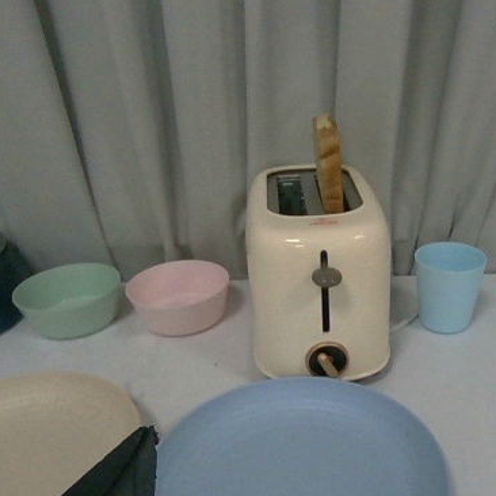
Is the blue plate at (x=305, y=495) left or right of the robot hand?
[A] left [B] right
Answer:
[A] left
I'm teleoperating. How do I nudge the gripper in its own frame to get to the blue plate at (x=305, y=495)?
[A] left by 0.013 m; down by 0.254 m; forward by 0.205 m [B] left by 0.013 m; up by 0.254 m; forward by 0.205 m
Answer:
[A] left by 0.013 m; down by 0.254 m; forward by 0.205 m
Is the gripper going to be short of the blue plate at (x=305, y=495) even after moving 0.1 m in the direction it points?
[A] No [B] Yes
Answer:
[B] Yes
